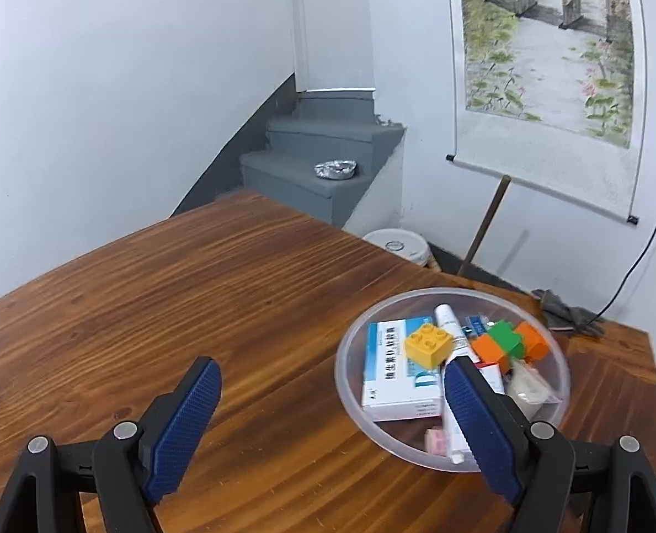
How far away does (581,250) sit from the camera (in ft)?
3.142

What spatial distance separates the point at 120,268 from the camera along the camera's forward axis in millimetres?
564

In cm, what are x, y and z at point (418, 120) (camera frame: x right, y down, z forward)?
(40.1, -64.9, 136.8)

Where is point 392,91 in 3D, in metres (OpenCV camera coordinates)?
(0.303, -0.823, 1.423)

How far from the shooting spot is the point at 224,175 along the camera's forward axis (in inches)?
78.74

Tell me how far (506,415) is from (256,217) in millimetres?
679

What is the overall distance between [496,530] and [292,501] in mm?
162

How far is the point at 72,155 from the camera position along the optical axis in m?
1.354

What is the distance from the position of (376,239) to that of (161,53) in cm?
155.4

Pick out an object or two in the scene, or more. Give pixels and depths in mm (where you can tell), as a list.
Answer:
- wooden table [170, 321]: 424 mm
- green brick [504, 335]: 266 mm
- wall scroll [545, 17]: 707 mm
- clear plastic bowl [350, 387]
- yellow brick [427, 343]: 270 mm
- white bucket [399, 246]

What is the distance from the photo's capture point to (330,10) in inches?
60.96

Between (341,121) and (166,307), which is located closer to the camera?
(166,307)

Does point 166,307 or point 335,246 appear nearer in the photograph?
point 166,307

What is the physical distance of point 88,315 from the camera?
0.443 m

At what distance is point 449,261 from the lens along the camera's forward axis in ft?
4.905

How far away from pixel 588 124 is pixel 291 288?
1053mm

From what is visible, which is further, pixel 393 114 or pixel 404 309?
pixel 393 114

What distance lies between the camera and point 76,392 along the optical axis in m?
0.310
